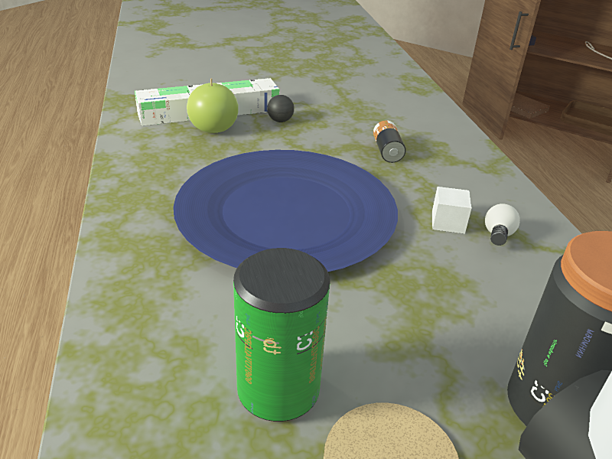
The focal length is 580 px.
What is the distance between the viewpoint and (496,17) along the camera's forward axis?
215.4cm

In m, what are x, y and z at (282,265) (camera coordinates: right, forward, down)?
(-0.016, 0.403, 0.025)

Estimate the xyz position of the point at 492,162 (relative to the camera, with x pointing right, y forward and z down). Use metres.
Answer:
(0.254, 0.792, -0.091)

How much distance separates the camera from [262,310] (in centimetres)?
37.3

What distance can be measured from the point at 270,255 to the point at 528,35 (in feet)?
6.176

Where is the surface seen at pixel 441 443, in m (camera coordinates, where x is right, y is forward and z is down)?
(0.101, 0.430, 0.158)

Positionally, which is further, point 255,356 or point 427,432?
point 427,432

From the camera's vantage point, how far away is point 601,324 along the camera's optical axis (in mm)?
363

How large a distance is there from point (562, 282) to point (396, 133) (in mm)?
429

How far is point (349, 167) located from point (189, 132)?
244 millimetres

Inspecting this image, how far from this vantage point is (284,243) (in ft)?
2.023

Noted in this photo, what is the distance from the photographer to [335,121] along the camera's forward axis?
0.873m

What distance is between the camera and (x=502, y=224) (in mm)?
625

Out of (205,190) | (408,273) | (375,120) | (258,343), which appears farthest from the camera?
(375,120)

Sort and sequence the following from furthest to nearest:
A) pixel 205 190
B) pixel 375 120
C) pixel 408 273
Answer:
pixel 375 120, pixel 205 190, pixel 408 273

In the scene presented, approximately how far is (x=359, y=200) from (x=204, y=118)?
0.251 m

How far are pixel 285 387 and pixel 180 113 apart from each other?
0.534 m

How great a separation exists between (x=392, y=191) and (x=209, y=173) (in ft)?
0.741

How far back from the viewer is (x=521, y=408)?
444 mm

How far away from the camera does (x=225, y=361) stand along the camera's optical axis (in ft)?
1.602

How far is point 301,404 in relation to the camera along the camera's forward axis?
435 mm

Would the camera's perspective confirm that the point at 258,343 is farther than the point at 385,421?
No
